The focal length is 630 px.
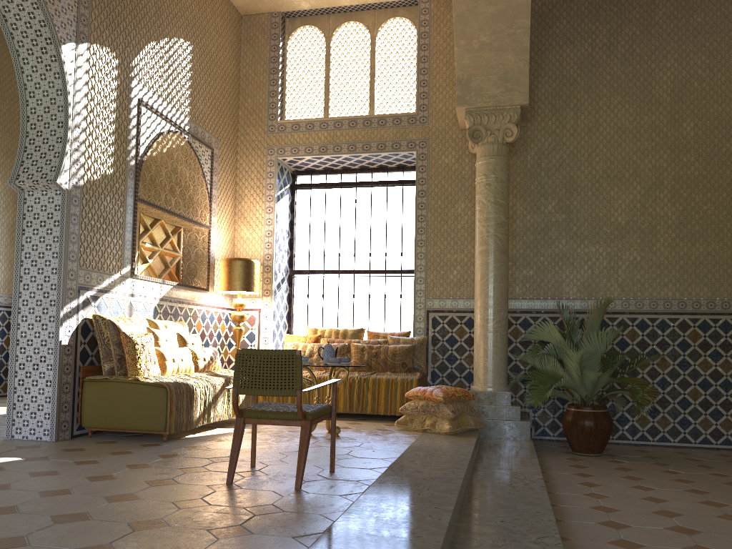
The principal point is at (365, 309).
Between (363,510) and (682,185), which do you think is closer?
(363,510)

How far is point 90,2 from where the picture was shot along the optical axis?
830cm

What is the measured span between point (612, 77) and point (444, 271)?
4.56m

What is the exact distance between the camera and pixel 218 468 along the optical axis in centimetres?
630

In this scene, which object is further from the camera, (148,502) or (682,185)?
(682,185)

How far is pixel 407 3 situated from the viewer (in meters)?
12.4

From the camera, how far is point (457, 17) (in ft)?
33.5

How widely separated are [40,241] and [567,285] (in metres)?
8.40

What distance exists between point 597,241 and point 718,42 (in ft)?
13.1

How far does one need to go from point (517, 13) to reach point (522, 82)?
3.53ft

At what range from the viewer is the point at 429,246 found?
39.0 feet

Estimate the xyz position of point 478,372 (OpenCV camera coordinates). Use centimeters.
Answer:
(191, 105, 1073)

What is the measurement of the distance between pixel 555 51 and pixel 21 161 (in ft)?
29.8

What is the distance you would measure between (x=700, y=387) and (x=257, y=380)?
8401 millimetres

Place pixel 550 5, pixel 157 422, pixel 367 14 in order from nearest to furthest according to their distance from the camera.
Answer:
1. pixel 157 422
2. pixel 550 5
3. pixel 367 14

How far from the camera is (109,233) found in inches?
344

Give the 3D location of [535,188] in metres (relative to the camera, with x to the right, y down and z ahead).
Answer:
(3.09, -2.21, 11.54)

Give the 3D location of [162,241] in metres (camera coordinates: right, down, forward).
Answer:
(-3.43, -1.14, 10.67)

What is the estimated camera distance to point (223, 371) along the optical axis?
10.3 m

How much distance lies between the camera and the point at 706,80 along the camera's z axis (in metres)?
11.0

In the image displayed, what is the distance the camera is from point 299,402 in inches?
220

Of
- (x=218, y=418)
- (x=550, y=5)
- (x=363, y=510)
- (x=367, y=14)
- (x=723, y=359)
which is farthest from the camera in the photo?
(x=367, y=14)

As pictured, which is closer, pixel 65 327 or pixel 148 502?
pixel 148 502
